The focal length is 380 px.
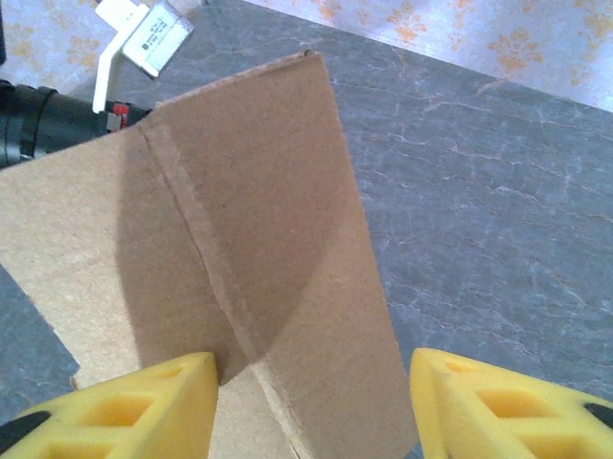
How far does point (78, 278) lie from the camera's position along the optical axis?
3.23 inches

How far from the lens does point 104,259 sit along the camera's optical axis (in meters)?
0.08

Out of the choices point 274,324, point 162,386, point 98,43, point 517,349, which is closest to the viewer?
point 162,386

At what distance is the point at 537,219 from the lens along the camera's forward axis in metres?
0.34

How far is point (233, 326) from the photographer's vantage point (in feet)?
0.29

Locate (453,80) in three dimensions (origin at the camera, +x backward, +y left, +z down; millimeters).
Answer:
(-466, -179, -183)

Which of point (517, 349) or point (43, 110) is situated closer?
point (43, 110)

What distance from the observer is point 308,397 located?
0.10 metres

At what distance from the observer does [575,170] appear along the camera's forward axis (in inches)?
14.32

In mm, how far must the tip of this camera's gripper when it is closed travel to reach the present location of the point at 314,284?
21

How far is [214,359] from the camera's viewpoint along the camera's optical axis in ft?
0.30

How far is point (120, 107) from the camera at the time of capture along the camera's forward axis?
0.703 feet

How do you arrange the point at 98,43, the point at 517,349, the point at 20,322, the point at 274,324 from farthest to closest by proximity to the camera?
the point at 98,43, the point at 20,322, the point at 517,349, the point at 274,324

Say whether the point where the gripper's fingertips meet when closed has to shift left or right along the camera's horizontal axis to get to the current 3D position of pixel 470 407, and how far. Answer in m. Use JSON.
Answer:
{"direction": "right", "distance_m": 0.027}

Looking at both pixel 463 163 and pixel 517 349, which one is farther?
pixel 463 163

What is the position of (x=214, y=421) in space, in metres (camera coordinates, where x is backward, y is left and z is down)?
(-0.100, 0.026, 0.052)

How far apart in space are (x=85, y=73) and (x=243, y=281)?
2.368ft

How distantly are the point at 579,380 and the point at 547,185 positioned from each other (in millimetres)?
180

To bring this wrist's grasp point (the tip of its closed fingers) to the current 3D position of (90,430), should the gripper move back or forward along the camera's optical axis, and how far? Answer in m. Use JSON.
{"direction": "back", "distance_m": 0.034}

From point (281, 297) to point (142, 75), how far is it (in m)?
0.64

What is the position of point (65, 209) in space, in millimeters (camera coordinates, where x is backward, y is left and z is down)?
(-76, 50, -3)

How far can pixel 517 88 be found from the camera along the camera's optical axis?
0.44 metres

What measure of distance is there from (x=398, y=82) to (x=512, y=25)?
0.447 ft

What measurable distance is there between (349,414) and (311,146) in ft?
0.25

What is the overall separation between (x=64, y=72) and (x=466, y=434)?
0.76m

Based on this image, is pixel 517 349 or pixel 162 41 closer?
pixel 162 41

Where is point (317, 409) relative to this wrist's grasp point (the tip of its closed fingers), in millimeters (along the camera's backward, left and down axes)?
(-10, -2, 16)
